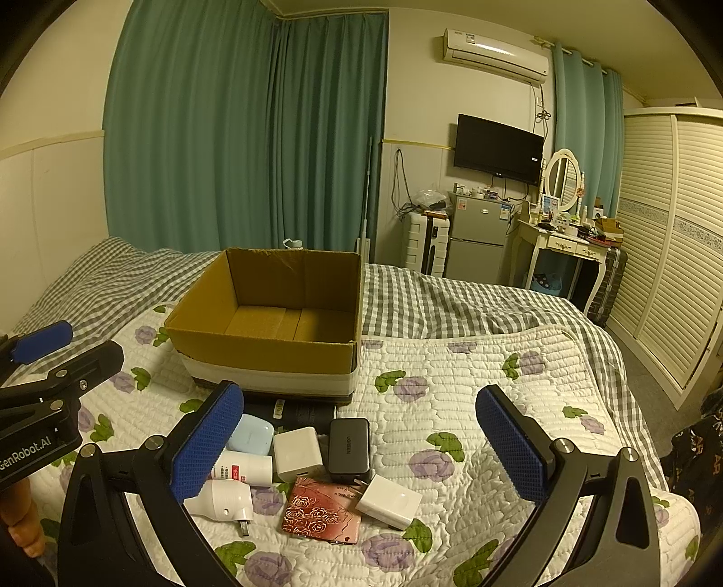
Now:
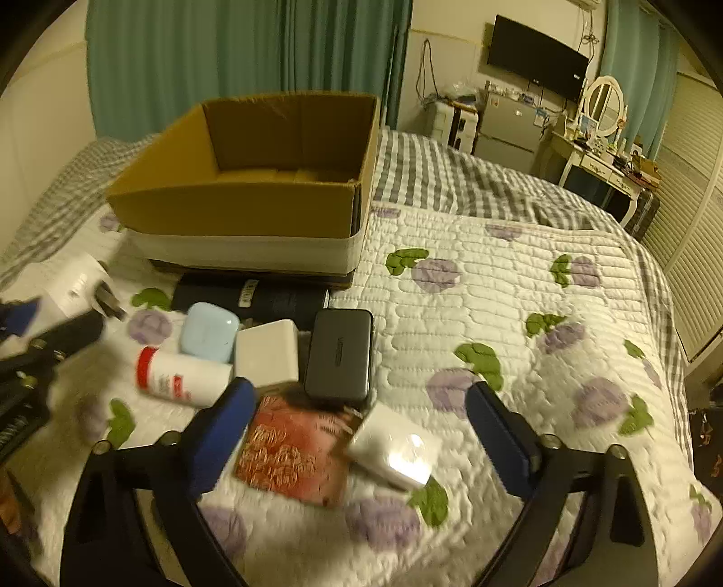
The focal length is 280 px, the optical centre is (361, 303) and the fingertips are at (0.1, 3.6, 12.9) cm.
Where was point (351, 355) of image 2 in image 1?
[356, 447]
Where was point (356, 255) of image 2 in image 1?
[354, 382]
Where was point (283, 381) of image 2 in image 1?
[312, 466]
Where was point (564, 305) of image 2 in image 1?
[513, 393]
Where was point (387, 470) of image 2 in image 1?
[388, 516]
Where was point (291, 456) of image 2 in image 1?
[320, 513]
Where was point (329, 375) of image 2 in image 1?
[343, 460]
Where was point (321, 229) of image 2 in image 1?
[331, 369]
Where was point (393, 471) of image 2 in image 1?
[391, 516]
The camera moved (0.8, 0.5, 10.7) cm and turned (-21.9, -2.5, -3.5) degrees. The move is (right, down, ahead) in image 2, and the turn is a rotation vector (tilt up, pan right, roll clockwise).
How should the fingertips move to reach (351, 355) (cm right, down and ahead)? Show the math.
In image 1: (356, 447)
Lens distortion: too large to triangulate
Depth ≈ 17.6 cm
Right of the camera = (x - centre x) * depth / focal length = (351 - 361) * 17.6 / 280 = -0.6 cm
Down from the camera = (y - centre y) * depth / focal length = (355 - 303) * 17.6 / 280 = 3.3 cm
From the fingertips = (right, down, depth) - fingertips = (-0.6, 3.3, 17.6) - (0.1, 3.6, 12.9) = (-0.7, -0.3, 4.7) cm
Between the fingers? no
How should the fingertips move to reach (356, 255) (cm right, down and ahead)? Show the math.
In image 1: (354, 382)
Lens distortion: too large to triangulate
Depth ≈ 20.7 cm
Right of the camera = (x - centre x) * depth / focal length = (356 - 361) * 20.7 / 280 = -0.4 cm
Down from the camera = (y - centre y) * depth / focal length = (255 - 303) * 20.7 / 280 = -3.5 cm
From the fingertips = (right, down, depth) - fingertips = (-0.4, -3.5, 20.7) - (0.1, 3.6, 12.9) = (-0.5, -7.1, 7.8) cm
Between the fingers? no
